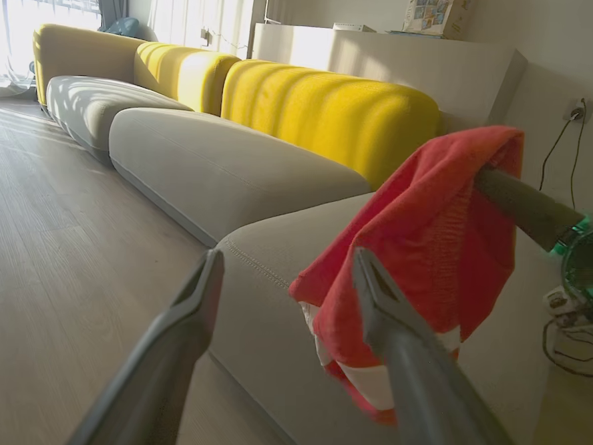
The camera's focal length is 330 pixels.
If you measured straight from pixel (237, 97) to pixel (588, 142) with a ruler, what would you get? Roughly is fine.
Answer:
5 feet
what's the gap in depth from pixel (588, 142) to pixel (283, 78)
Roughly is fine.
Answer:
1 foot
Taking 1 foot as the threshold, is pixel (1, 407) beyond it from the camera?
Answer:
Yes
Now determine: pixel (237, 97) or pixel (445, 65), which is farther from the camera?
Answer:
Pixel (237, 97)
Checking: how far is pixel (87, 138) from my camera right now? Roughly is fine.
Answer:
5 feet
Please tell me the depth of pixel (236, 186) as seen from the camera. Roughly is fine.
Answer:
3 feet
